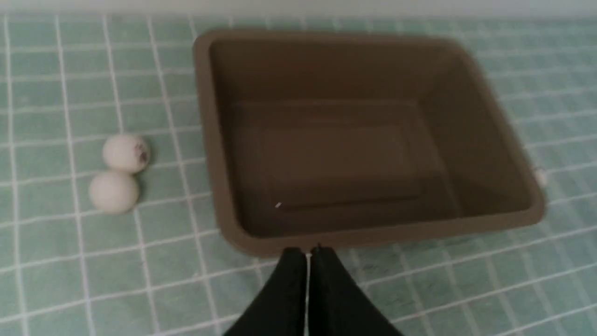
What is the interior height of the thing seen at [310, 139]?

Around 93 mm

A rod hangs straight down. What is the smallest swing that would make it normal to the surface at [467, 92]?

Around 86°

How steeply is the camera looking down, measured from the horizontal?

Around 58°

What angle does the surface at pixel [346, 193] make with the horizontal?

Around 1°

